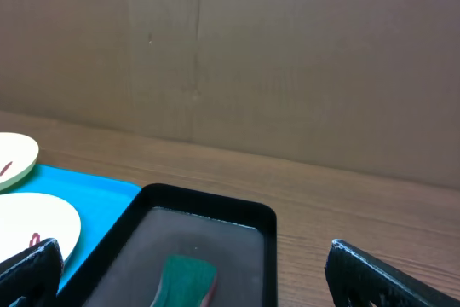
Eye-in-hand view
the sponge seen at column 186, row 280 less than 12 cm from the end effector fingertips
no
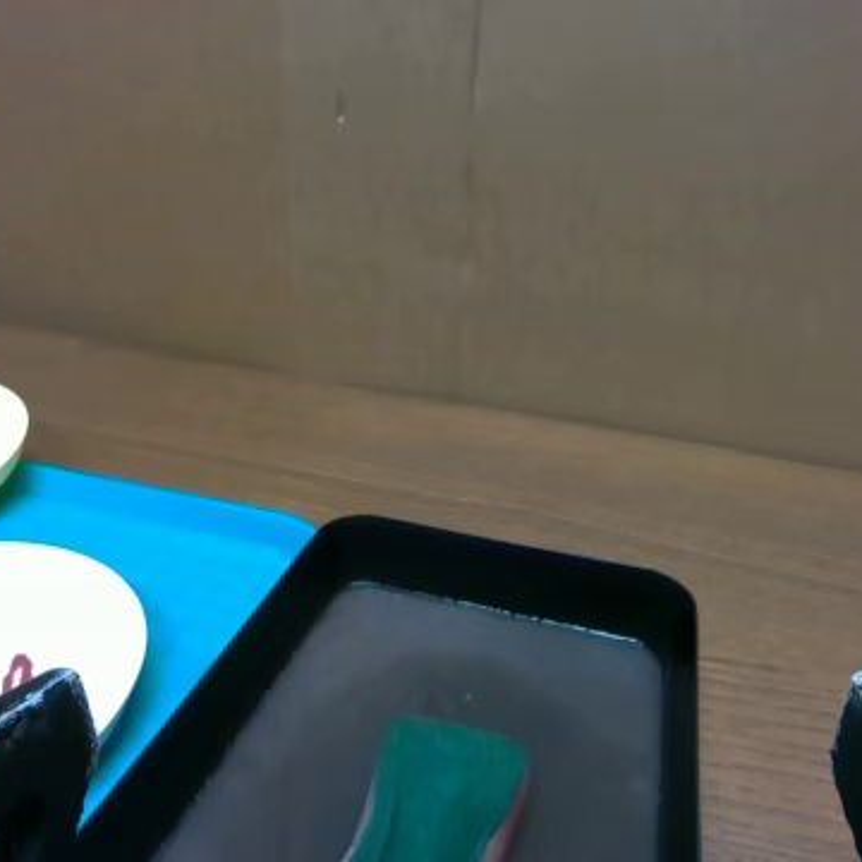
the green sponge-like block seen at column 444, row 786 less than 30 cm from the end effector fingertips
yes
